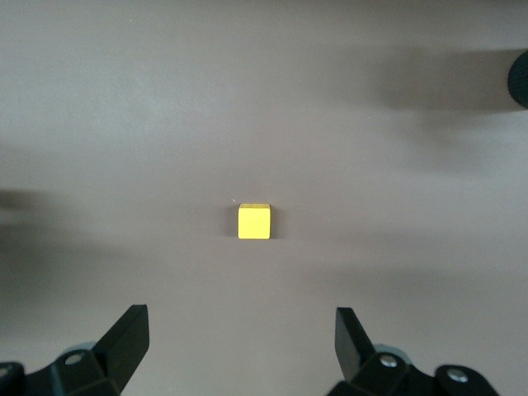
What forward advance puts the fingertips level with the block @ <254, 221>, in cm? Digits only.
34.1
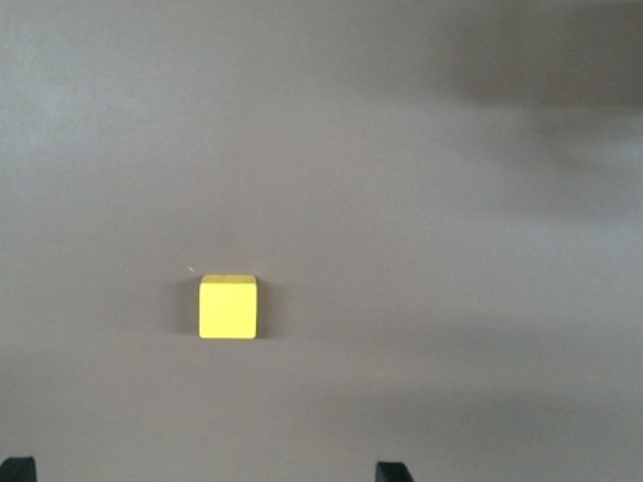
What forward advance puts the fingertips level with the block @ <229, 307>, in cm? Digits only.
34.0
